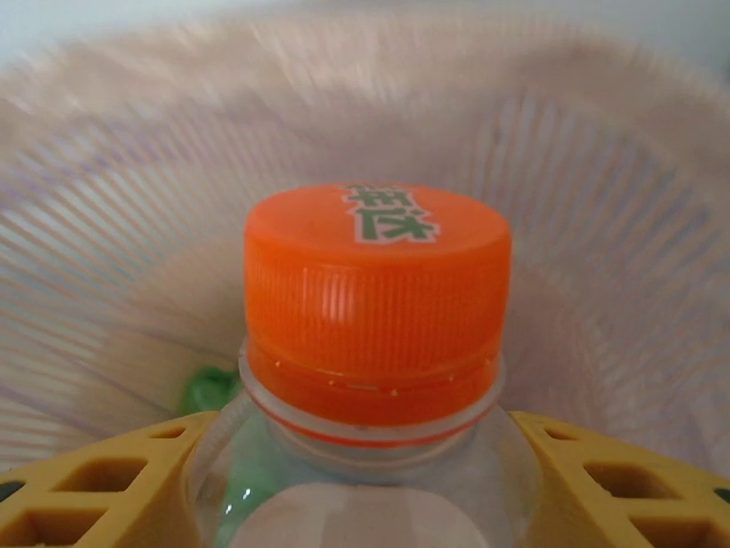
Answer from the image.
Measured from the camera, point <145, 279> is 218 mm away.
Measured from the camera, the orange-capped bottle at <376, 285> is 58 mm away.
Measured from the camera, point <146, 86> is 147 mm away.
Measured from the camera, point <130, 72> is 144 mm away.
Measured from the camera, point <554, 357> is 209 mm away.
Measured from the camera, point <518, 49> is 118 mm away.
